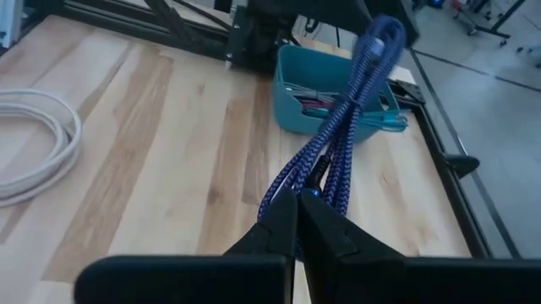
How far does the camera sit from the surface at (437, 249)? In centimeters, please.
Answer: 39.8 centimeters.
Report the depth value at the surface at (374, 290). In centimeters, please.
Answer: Depth: 4.4 centimeters.
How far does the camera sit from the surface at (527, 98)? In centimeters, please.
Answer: About 326.5 centimeters.
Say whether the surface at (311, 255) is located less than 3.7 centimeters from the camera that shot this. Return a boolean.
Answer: false
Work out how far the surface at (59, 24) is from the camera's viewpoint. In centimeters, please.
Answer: About 45.0 centimeters from the camera.
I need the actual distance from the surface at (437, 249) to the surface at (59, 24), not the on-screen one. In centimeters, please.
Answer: I get 69.3 centimeters.
